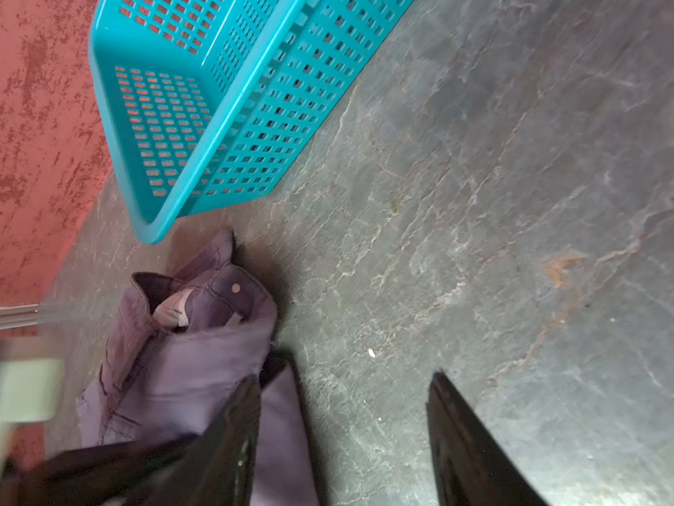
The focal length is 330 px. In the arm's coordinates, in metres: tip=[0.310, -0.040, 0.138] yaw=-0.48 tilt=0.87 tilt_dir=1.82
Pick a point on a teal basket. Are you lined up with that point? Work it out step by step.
Teal basket: pixel (244, 17)
Where the gripper would land if lowered vertically: (474, 329)
Offset right in the picture ~ -0.218 m
Offset up in the picture ~ 0.276 m
Picture right, in the arm's axes = (cos(yaw), sin(yaw)) = (cos(-0.48), sin(-0.48)) = (0.887, -0.462)
Picture up, in the arm's axes = (-sin(yaw), cos(yaw)) = (0.462, 0.887)
Move = offset right * picture right + offset up * picture up = -0.218 * (0.887, -0.462) + 0.276 * (0.462, 0.887) = (-0.066, 0.346) m
Goal = tip + move = (0.310, -0.040) + (-0.066, 0.346) = (0.244, 0.306) m
Length of the move = sqrt((-0.066)**2 + 0.346**2) = 0.352 m
Lined up (within 0.02 m)? 0.352 >= 0.02, so no
